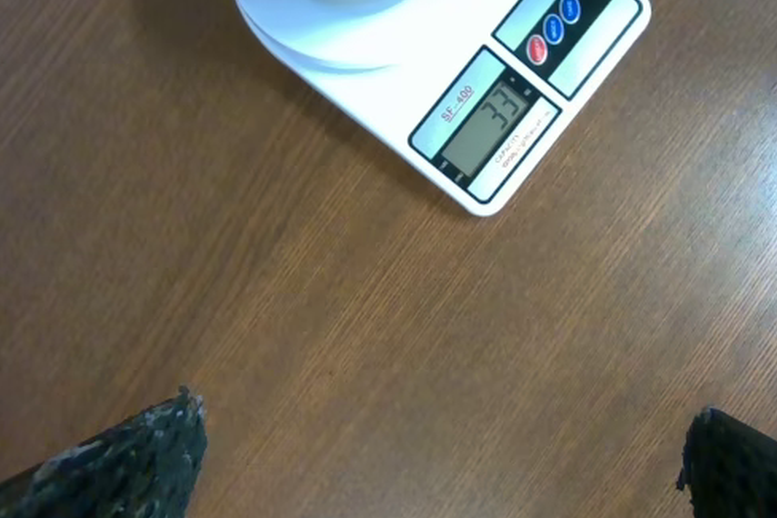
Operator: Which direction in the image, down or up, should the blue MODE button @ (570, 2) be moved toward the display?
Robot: Down
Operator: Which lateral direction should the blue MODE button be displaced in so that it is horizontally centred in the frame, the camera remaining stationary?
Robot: Left
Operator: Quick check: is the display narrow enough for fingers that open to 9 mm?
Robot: No
